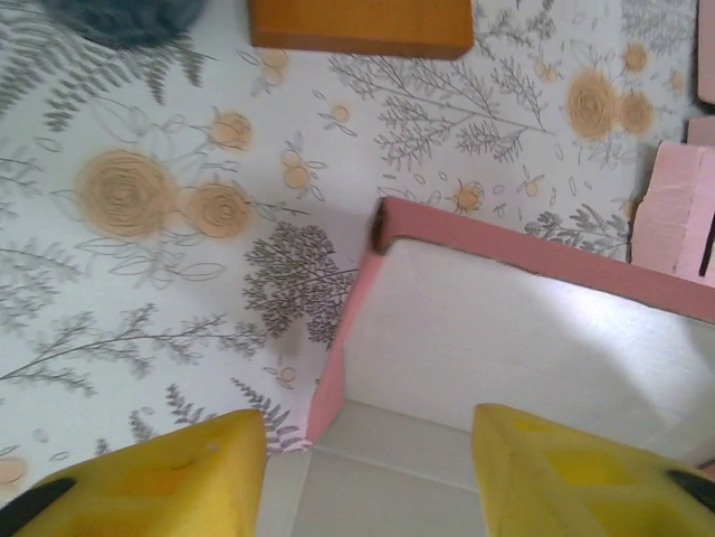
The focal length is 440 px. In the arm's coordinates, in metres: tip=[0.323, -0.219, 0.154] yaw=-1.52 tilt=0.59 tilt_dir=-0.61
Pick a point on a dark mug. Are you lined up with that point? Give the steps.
Dark mug: at (113, 22)
Where the gripper would land: (264, 338)
Error right in the image ≈ -0.062 m
Error up in the image ≈ 0.133 m
Image right, in the arm's axes = (cos(yaw), sin(yaw)) = (cos(-1.52), sin(-1.52)) = (0.051, -0.999)
Image up, in the arm's axes = (-sin(yaw), cos(yaw)) = (0.999, 0.051)
Move = error right × image right + error up × image up = -0.062 × (0.051, -0.999) + 0.133 × (0.999, 0.051) = (0.130, 0.069) m
Target = tip + move = (0.323, -0.219) + (0.130, 0.069) = (0.453, -0.150) m
Length of the move = √(0.130² + 0.069²) = 0.147 m
Lined up (within 0.02 m)? 0.147 ≥ 0.02, so no
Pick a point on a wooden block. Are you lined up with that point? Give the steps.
Wooden block: at (420, 28)
Where the gripper would land: (264, 338)
Error right in the image ≈ 0.079 m
Error up in the image ≈ 0.161 m
Image right, in the arm's axes = (cos(yaw), sin(yaw)) = (cos(-1.52), sin(-1.52)) = (0.051, -0.999)
Image up, in the arm's axes = (-sin(yaw), cos(yaw)) = (0.999, 0.051)
Move = error right × image right + error up × image up = 0.079 × (0.051, -0.999) + 0.161 × (0.999, 0.051) = (0.165, -0.071) m
Target = tip + move = (0.323, -0.219) + (0.165, -0.071) = (0.488, -0.290) m
Length of the move = √(0.165² + (-0.071)²) = 0.180 m
Lined up (within 0.02 m)? 0.180 ≥ 0.02, so no
